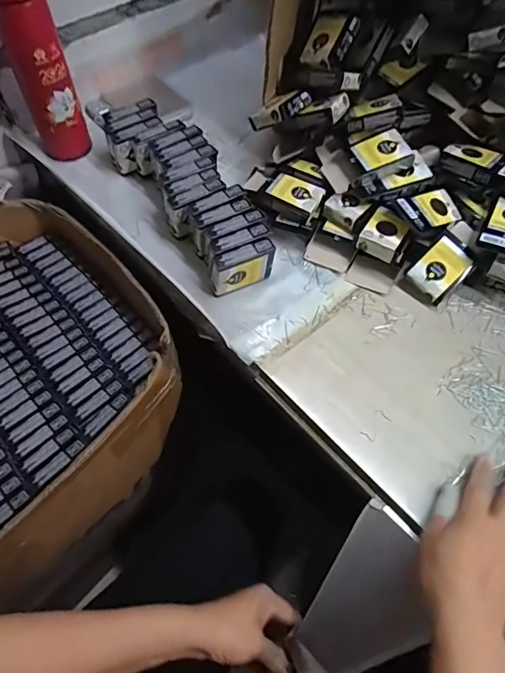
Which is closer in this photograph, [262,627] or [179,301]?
[262,627]

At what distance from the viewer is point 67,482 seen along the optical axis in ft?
1.515

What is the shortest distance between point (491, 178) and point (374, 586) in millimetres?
473

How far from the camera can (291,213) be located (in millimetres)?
574

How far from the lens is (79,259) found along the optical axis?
676 millimetres

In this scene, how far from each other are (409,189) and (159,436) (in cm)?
45.9

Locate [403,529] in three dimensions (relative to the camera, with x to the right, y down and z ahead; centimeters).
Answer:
(13.8, 17.7, 42.6)

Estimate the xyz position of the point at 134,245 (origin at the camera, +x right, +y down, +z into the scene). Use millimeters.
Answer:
(-150, -115, 587)

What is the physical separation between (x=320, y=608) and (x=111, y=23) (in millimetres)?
794

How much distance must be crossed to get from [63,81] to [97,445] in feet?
1.475

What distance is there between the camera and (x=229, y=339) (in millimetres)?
511

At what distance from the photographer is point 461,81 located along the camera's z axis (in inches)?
23.92

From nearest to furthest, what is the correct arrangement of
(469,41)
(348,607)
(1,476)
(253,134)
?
(348,607), (1,476), (469,41), (253,134)

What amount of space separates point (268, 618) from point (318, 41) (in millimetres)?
668

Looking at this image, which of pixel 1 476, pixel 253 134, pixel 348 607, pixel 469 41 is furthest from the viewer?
pixel 253 134

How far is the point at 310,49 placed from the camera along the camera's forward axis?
1.957 feet

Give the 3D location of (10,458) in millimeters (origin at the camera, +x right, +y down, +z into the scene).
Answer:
(-267, 135, 512)

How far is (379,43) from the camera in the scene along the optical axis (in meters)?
0.598

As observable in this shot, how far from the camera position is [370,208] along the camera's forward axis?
57.1cm

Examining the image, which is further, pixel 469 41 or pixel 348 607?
pixel 469 41

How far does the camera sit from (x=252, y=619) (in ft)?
1.470

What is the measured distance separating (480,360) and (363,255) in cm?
17.9
